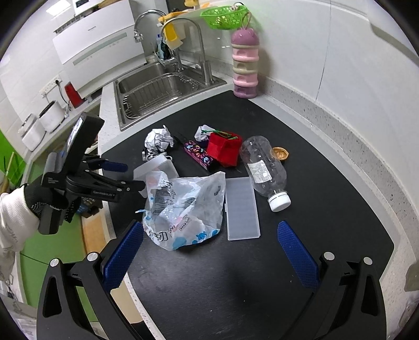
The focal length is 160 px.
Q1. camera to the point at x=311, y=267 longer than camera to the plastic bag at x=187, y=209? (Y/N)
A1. N

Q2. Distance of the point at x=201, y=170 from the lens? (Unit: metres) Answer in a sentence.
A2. Along the camera's viewing axis, the point at x=201, y=170 is 0.309 metres out.

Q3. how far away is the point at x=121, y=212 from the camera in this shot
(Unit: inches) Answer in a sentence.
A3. The camera sees the point at x=121, y=212 at a depth of 11.0 inches.

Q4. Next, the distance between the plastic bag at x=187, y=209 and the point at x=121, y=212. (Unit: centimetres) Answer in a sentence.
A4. Measured point to point, the plastic bag at x=187, y=209 and the point at x=121, y=212 are 16.1 centimetres apart.

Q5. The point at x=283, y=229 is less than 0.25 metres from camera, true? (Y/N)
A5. Y

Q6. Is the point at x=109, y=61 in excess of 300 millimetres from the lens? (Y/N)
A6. Y

